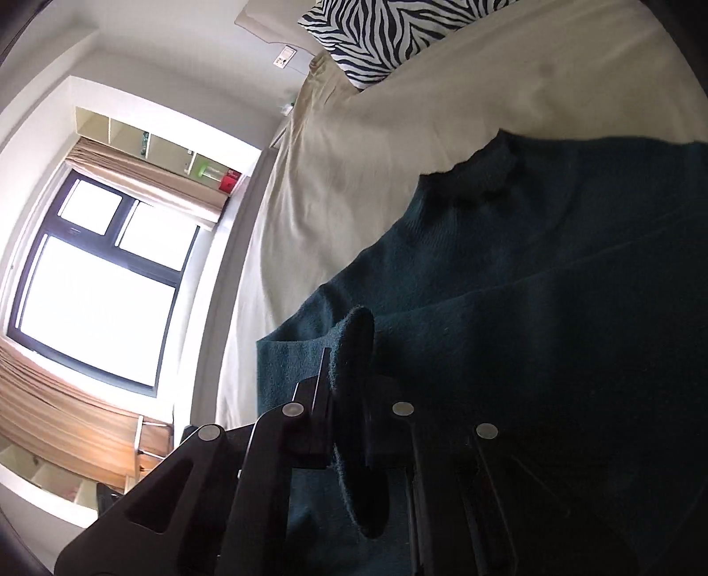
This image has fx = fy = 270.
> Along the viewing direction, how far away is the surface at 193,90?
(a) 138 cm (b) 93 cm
(a) 138 cm
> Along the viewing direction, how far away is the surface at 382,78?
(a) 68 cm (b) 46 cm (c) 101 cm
(b) 46 cm
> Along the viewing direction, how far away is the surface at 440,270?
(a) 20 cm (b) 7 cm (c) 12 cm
(a) 20 cm
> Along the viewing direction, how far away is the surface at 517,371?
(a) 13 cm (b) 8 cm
(a) 13 cm
